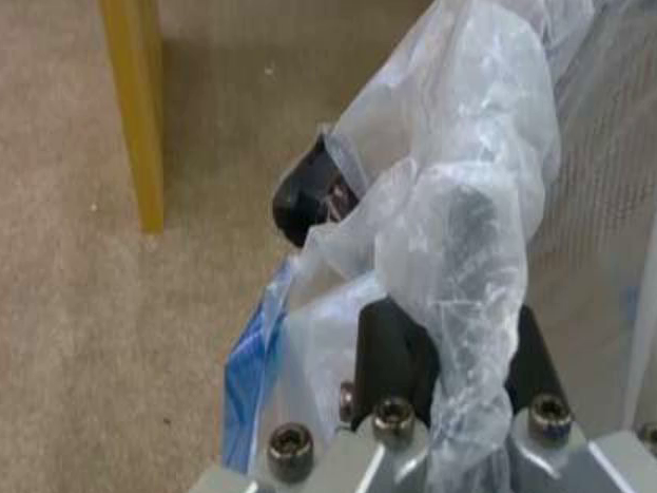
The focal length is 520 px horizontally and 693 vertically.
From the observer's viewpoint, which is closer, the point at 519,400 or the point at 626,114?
the point at 519,400

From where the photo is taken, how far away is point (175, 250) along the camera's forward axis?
2.093 feet

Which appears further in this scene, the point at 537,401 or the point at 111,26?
the point at 111,26

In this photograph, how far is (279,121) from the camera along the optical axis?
811 millimetres

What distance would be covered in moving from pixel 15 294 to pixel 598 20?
2.019ft

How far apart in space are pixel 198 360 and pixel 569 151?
44.8 centimetres

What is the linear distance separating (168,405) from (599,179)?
0.440m

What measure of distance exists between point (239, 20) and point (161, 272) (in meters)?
0.513

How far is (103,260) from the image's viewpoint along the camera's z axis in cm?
62.6

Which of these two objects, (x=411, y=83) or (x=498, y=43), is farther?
(x=411, y=83)

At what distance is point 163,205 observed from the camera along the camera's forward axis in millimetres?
686

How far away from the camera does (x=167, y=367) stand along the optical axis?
534 millimetres

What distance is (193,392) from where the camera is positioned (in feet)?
1.694

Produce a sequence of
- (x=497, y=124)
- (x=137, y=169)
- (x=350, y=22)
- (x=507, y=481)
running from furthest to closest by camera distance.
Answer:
(x=350, y=22), (x=137, y=169), (x=497, y=124), (x=507, y=481)

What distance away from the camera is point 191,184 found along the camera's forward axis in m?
0.715

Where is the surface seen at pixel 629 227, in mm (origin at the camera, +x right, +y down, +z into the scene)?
(99, -5, 161)

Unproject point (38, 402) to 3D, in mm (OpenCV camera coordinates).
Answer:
(-268, 110, 509)

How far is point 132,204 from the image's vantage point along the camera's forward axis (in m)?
0.684

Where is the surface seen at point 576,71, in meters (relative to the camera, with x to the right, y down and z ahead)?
(0.071, -0.038, 0.144)

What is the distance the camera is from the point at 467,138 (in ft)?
0.374

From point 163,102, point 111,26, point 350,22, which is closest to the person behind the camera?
point 111,26

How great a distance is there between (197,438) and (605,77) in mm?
428
